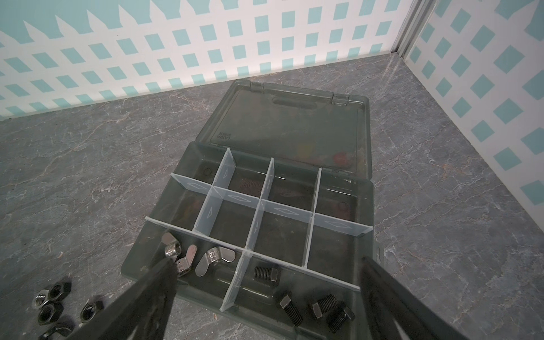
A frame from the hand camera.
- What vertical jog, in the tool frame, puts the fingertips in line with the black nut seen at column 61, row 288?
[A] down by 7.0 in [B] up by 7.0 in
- A
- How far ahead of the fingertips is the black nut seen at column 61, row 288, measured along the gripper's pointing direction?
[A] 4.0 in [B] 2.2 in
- A
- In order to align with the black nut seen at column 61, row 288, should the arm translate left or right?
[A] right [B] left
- B
